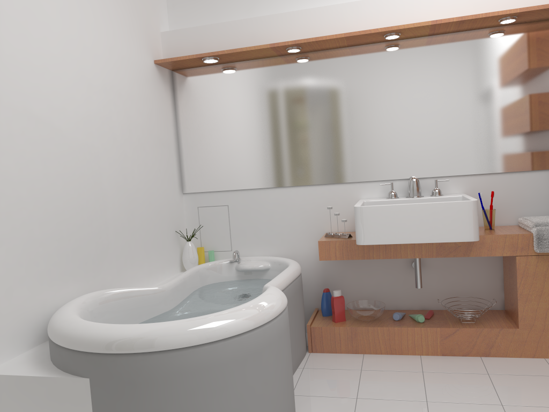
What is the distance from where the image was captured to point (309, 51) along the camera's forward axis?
3158 millimetres

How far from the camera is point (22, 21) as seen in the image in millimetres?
2040

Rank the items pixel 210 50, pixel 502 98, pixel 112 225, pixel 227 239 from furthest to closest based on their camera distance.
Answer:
pixel 227 239 → pixel 210 50 → pixel 502 98 → pixel 112 225

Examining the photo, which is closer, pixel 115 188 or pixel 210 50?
pixel 115 188

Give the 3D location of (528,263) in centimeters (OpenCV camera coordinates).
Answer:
(141, 32, 264)

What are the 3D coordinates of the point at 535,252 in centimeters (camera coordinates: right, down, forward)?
(144, 26, 263)

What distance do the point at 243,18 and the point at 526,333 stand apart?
266cm

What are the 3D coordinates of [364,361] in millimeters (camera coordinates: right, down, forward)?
(529, 917, 2799)

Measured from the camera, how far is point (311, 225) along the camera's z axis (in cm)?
328

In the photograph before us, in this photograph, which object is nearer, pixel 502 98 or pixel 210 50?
pixel 502 98

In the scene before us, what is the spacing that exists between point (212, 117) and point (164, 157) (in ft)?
1.49

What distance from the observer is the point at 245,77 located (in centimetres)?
330

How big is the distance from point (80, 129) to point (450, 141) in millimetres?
2176

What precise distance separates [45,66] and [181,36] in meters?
1.27

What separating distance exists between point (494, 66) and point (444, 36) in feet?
1.18

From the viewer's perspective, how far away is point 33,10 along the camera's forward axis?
6.92 feet

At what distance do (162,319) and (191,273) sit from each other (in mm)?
560

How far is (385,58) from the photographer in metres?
3.06

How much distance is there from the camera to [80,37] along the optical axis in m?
2.42

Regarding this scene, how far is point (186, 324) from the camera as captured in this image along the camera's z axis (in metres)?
1.65

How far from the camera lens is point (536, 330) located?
2661mm

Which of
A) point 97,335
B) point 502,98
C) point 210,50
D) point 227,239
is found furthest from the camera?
point 227,239

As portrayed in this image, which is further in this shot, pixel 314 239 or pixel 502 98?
pixel 314 239
